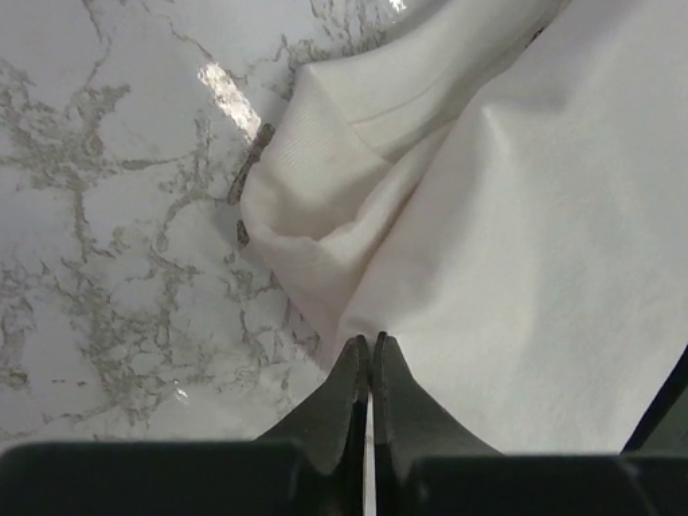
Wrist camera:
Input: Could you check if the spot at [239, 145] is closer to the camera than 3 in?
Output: No
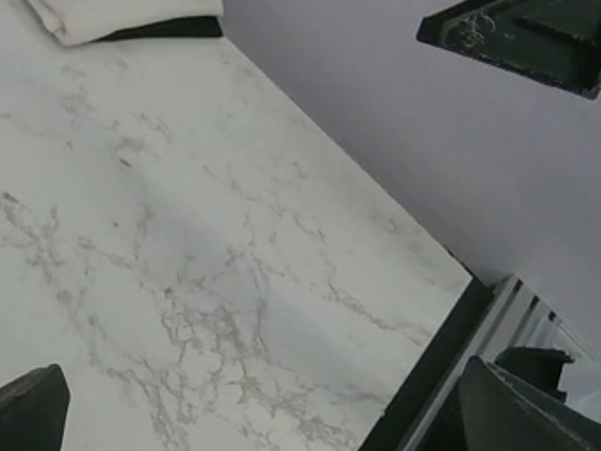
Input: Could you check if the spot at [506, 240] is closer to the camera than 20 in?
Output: No
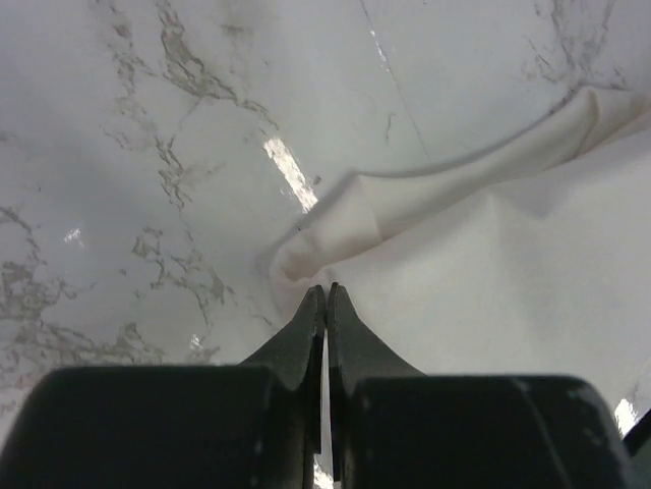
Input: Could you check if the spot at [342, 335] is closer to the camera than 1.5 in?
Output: No
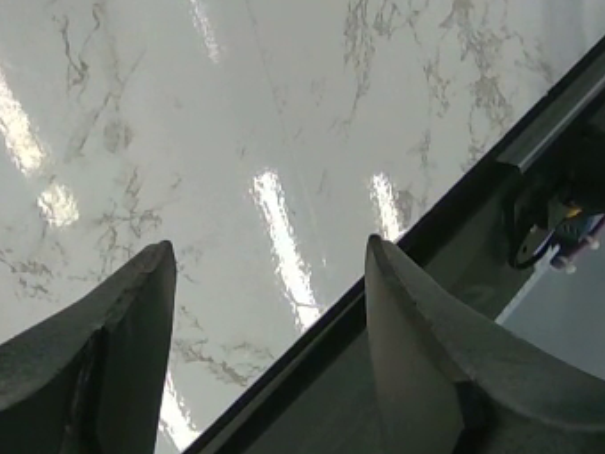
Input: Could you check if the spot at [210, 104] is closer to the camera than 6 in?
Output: No
